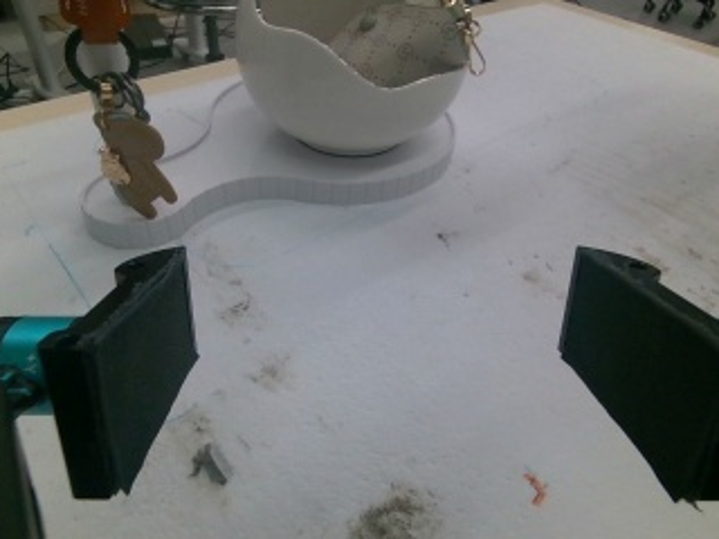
The actual distance between the surface at (387, 61) and the surface at (461, 212) is close to 4 inches.
In this image, the depth of the surface at (619, 23) is roughly 25 inches.
Relative to the camera, the surface at (358, 165) sits at a depth of 12 inches.
